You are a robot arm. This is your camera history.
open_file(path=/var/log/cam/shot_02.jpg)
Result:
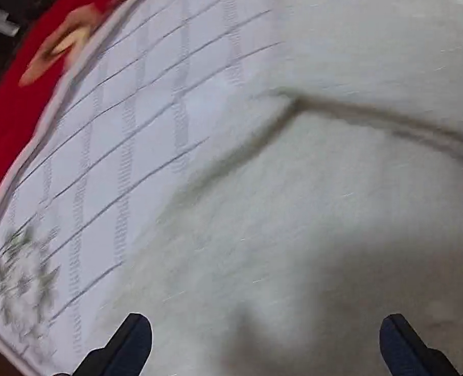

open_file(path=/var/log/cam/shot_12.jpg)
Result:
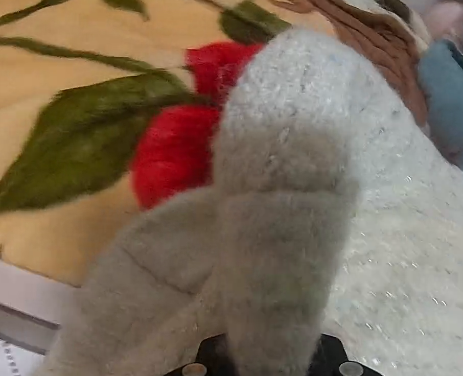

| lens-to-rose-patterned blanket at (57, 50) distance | 9.1 inches |
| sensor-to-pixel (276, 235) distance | 2.9 inches |
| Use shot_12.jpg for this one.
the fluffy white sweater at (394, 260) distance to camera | 4.4 inches |
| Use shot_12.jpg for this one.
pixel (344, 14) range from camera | 18.7 inches |
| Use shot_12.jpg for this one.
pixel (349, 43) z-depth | 18.0 inches |
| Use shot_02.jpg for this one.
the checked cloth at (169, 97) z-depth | 10.8 inches |
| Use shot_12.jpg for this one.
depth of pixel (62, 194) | 7.6 inches |
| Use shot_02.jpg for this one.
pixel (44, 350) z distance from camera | 9.2 inches |
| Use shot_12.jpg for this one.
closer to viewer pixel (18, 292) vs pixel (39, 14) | Pixel (18, 292) |
